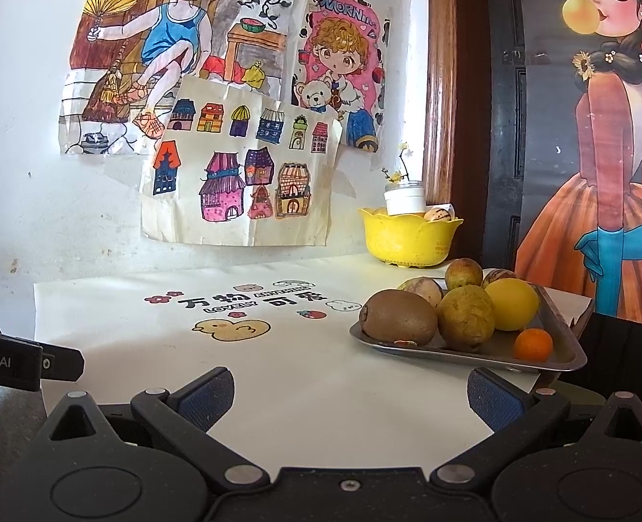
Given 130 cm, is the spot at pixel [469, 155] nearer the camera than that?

yes

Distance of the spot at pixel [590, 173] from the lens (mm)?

Around 690 mm.

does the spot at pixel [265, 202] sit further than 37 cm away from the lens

yes

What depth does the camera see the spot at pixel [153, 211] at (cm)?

Around 48.0 cm.

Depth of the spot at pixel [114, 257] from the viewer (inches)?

It's roughly 18.0 in from the lens.

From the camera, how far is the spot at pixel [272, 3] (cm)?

It's about 53.3 cm away.

